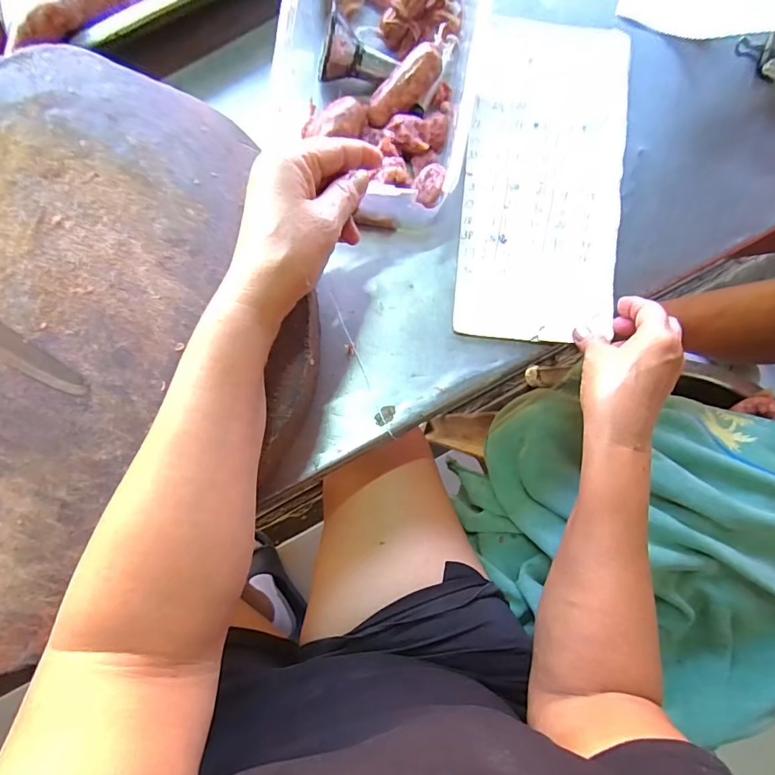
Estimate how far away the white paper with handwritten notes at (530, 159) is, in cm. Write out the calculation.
Edge pixels: (557, 23), (530, 342)
Physical span ≈ 30.2 cm
Span in pixels = √((557 − 530)² + (342 − 23)²) = 320 px
Focal length ≈ 470 px
Distance from the camera = focal length × physical span ÷ span in pixels = 470 × 30.2 ÷ 320 = 44.4 cm
